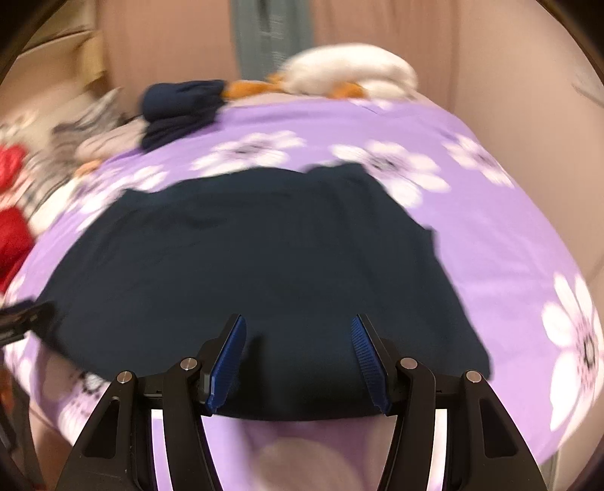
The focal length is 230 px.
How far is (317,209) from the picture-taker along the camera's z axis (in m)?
0.26

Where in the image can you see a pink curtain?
(377, 30)

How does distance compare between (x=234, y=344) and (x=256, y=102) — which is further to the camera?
(x=256, y=102)

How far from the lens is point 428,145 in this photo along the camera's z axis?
47.5 centimetres

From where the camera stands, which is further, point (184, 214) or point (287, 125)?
point (287, 125)

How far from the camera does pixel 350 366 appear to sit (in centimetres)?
14.2

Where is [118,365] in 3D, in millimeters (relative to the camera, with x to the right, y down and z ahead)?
(-165, 96, 148)

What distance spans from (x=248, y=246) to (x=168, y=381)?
17.3cm

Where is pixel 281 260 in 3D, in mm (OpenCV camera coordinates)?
(-17, 0, 210)

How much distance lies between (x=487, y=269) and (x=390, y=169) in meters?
0.26

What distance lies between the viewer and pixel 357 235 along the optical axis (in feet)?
0.71

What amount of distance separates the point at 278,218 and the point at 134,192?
0.33m

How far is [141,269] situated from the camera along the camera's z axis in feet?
0.74

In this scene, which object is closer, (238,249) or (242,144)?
(238,249)

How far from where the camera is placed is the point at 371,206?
0.805 ft

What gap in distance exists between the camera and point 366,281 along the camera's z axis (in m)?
0.18

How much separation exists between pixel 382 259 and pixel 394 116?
60.9 cm

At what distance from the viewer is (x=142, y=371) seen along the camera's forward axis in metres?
0.15
